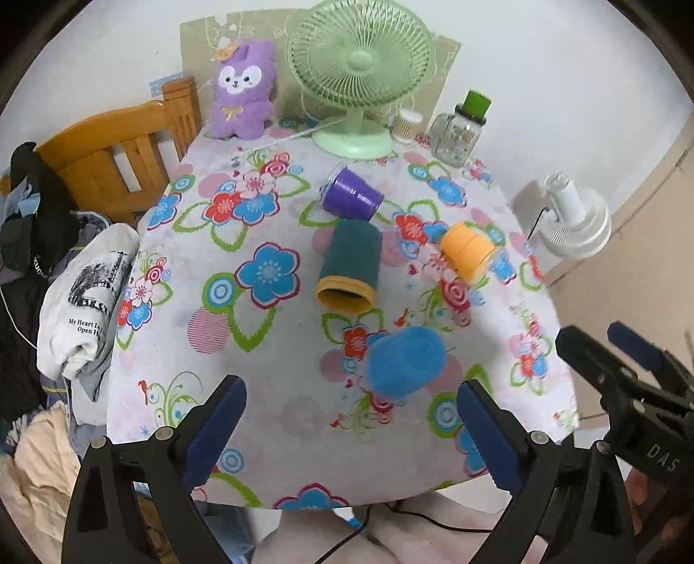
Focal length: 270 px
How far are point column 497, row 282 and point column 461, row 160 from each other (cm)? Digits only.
30.4
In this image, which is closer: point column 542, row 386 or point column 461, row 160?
point column 542, row 386
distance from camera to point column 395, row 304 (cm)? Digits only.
34.3
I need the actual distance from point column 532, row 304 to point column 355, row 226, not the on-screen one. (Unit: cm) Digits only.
33.9
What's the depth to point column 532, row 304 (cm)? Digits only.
39.1
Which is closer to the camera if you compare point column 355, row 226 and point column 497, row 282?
point column 355, row 226
